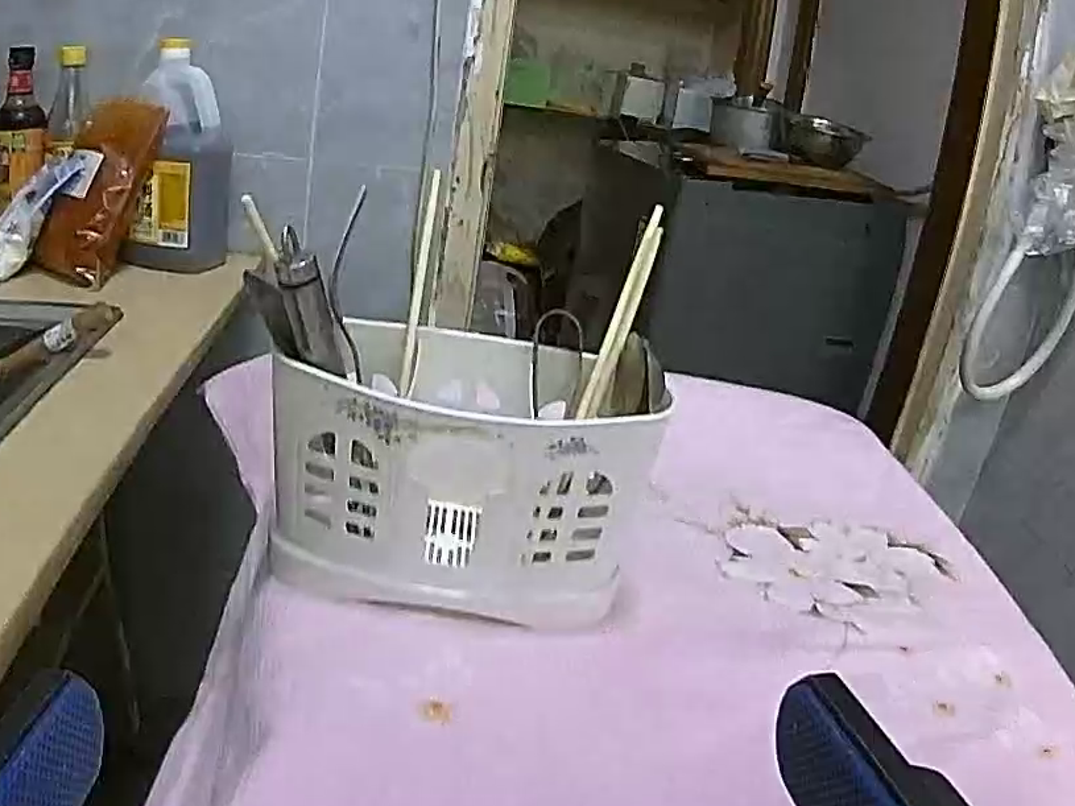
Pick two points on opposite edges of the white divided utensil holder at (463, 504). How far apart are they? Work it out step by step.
Actual size ≈ 17.8 cm
Edges: (274, 445), (644, 500)
Size in the image = √((644 - 274)² + (500 - 445)²) = 374 px
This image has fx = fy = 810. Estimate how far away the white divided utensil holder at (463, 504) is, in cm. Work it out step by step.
Distance from the camera = focal length × actual size / size in the image = 810 × 17.8 / 374 = 38.6 cm
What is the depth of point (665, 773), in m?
0.318
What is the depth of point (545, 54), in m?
2.011
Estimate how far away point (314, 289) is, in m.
0.334
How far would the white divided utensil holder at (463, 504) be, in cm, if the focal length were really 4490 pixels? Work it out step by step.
Distance from the camera = focal length × actual size / size in the image = 4490 × 17.8 / 374 = 213.7 cm
